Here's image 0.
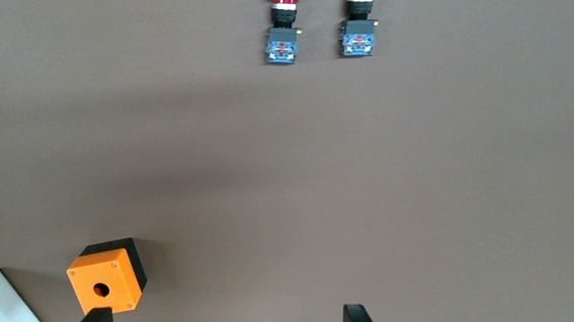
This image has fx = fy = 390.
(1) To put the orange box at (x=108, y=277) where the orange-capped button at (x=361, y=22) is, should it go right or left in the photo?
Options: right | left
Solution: right
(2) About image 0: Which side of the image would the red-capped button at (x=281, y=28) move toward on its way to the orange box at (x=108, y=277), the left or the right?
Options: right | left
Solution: left
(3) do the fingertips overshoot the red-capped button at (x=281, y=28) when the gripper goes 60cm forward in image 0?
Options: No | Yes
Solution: Yes
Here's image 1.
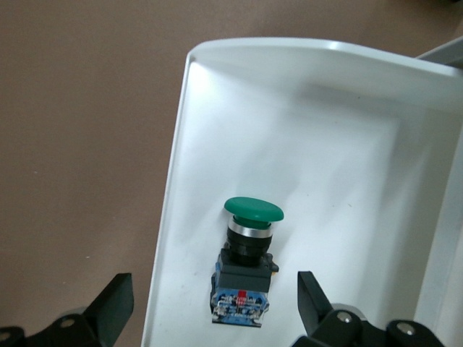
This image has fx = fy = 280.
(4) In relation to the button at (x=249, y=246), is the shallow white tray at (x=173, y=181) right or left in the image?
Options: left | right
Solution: left
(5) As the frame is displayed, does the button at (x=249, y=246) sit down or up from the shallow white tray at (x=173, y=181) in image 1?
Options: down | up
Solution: down
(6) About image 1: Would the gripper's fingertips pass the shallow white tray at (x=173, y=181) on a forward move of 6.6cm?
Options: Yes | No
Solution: Yes
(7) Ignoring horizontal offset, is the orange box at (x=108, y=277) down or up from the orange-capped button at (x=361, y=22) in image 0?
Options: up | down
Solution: down
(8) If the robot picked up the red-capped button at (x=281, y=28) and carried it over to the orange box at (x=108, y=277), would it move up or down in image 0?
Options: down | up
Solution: down
